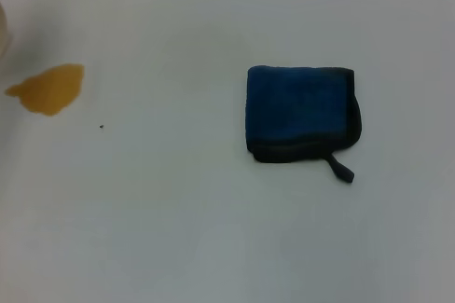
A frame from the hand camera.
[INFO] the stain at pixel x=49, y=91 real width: 7 centimeters
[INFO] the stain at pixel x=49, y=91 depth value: 62 centimeters
